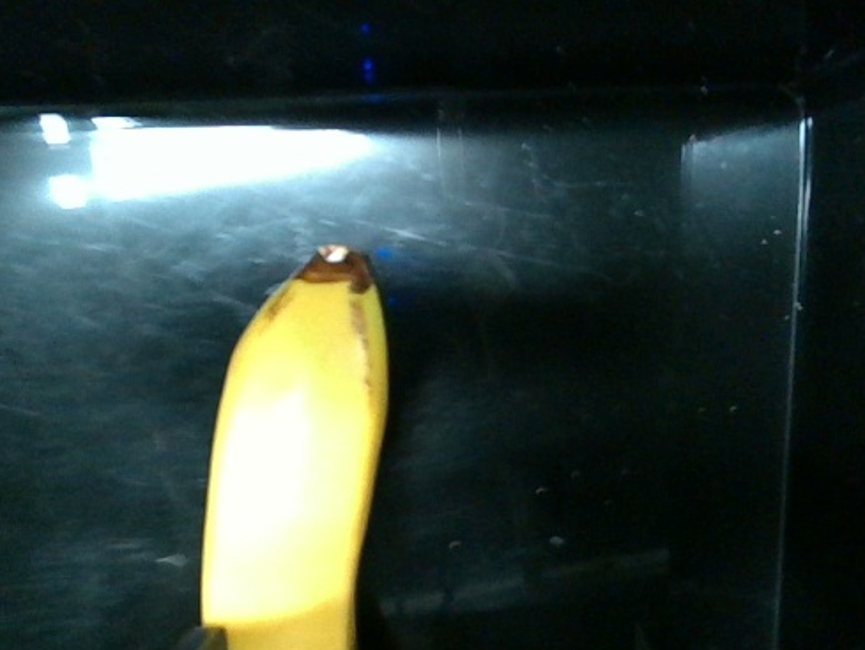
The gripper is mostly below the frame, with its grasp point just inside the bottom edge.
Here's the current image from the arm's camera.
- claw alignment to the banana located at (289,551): left: 1.2 in, up: 1.1 in
